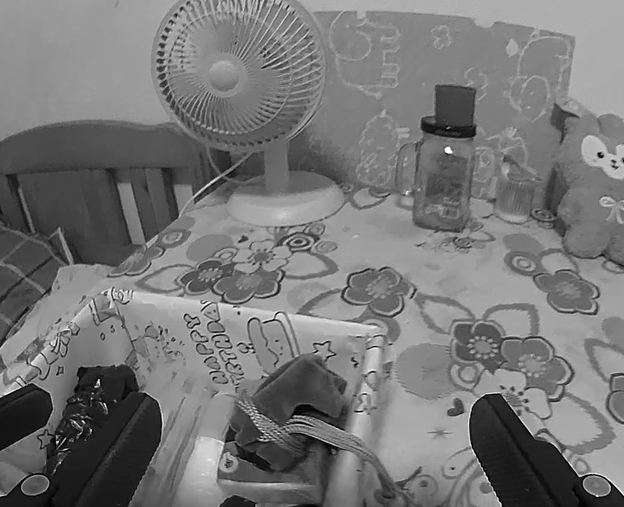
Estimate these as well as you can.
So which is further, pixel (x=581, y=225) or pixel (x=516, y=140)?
Pixel (x=516, y=140)
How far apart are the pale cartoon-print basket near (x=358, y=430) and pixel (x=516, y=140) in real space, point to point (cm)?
55.4cm
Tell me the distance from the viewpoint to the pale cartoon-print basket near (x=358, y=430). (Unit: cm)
16.8cm
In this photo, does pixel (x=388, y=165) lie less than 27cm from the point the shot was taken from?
No
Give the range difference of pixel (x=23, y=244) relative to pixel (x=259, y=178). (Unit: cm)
19.7cm
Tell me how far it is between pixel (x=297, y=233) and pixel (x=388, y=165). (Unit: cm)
22.0cm
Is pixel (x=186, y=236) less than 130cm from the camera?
Yes
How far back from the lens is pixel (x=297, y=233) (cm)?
53.8cm
